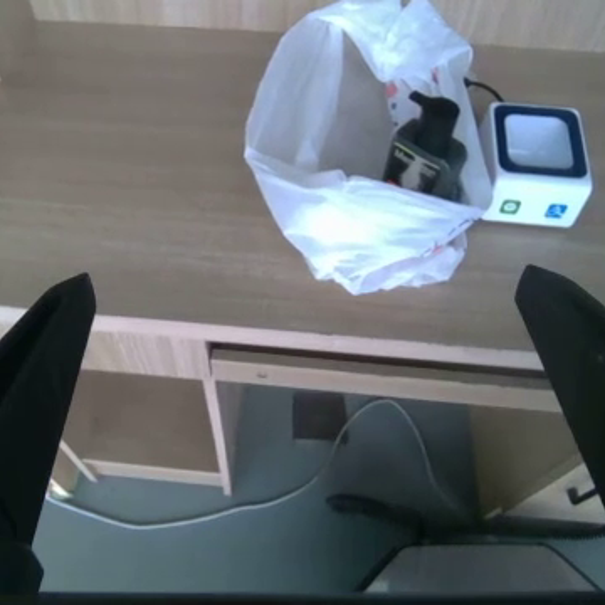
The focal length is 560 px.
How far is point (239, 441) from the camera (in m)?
1.132
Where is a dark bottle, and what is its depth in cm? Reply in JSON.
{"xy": [427, 145], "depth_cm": 46.9}
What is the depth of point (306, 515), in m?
1.052
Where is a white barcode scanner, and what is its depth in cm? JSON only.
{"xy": [533, 143], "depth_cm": 53.6}
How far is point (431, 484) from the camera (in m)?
1.081
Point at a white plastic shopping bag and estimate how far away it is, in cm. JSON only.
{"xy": [345, 219], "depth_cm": 44.1}
